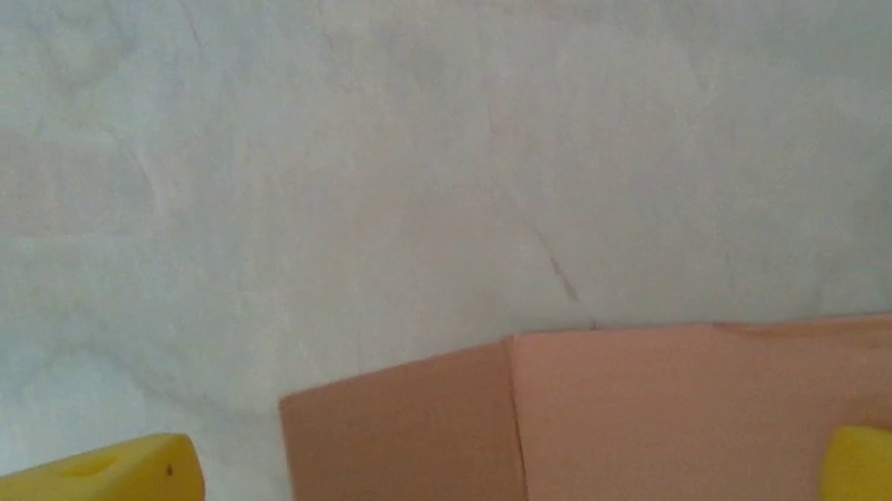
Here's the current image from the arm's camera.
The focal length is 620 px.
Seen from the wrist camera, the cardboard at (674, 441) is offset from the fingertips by 3.0 centimetres to the right.
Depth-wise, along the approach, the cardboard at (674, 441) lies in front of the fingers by 1.5 centimetres.
